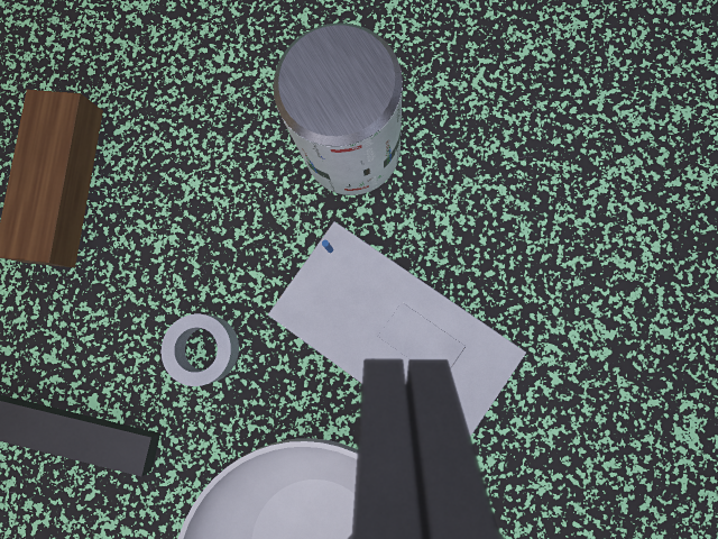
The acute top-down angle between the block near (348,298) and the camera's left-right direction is 35°.
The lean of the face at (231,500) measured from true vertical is 46°.
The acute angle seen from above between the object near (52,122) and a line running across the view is 84°.
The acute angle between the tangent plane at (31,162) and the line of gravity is 90°.
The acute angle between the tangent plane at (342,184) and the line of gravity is 0°.
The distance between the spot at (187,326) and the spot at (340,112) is 19.1 cm.
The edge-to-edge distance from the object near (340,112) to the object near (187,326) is 12.7 cm.
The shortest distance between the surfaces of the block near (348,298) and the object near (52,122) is 16.4 cm.
